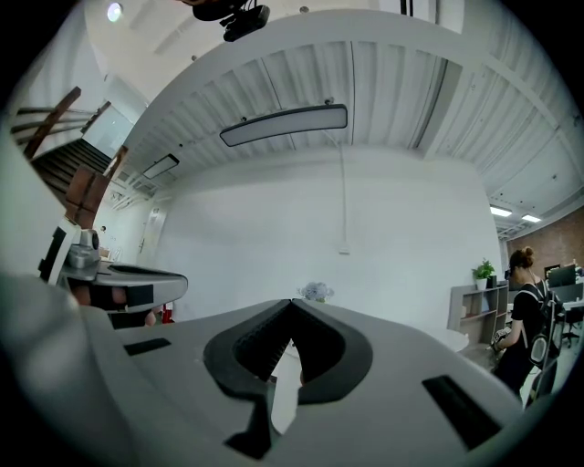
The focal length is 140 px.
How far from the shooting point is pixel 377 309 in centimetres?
88.6

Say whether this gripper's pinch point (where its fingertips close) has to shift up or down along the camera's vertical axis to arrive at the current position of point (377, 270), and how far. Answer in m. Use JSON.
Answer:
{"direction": "down", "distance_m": 0.259}

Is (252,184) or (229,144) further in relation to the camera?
(252,184)

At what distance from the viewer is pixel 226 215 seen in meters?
1.589

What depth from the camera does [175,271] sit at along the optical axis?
157.5cm

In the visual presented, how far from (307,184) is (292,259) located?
2.599 ft

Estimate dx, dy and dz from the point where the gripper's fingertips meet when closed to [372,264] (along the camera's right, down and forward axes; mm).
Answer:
(656, 210, 901)

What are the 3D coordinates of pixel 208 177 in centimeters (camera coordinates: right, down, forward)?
(-138.6, -89.7, 200.3)

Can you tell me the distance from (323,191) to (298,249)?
634 mm

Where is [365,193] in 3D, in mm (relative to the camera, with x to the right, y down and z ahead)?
(704, -362, 1215)

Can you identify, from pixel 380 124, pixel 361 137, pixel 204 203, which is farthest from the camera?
pixel 204 203

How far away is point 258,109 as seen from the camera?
115.7cm

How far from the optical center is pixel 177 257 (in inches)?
64.49

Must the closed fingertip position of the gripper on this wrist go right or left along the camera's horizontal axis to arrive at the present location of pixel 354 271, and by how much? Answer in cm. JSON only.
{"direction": "right", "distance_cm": 50.6}

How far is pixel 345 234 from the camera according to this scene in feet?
3.757

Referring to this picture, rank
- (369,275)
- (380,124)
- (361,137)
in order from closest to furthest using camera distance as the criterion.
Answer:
(369,275) < (380,124) < (361,137)

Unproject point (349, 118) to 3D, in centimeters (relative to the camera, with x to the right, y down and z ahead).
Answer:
(60.1, -118.1, 113.9)

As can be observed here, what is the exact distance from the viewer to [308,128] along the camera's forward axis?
39.49 inches

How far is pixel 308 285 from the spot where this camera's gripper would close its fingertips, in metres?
0.535

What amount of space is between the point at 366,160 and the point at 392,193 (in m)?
0.485

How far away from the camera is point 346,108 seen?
0.788m

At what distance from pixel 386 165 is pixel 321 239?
43.32 inches

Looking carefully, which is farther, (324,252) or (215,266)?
(215,266)

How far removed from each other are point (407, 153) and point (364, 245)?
4.273ft

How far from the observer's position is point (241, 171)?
1.787 metres

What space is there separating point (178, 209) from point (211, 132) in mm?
1414
